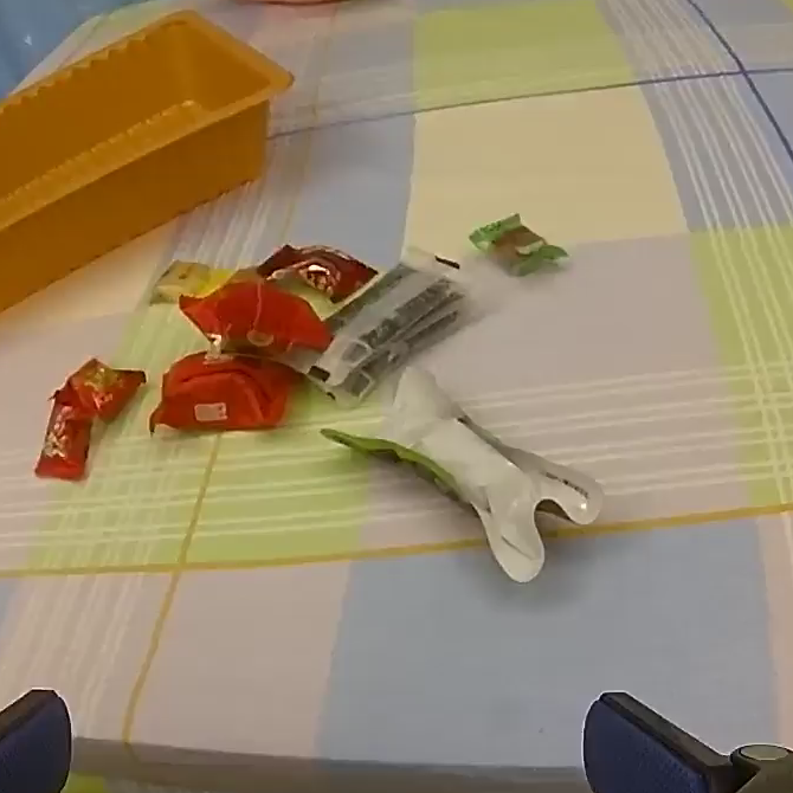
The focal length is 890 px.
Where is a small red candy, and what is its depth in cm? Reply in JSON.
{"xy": [83, 419], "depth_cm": 40.5}
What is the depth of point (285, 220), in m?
0.49
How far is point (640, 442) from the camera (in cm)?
32.6
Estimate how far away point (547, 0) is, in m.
0.62
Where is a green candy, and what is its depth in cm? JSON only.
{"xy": [517, 247], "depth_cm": 39.8}
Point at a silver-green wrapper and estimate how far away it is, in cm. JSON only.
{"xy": [479, 472], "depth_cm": 30.8}
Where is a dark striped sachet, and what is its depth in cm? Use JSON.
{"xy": [397, 324], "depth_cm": 37.6}
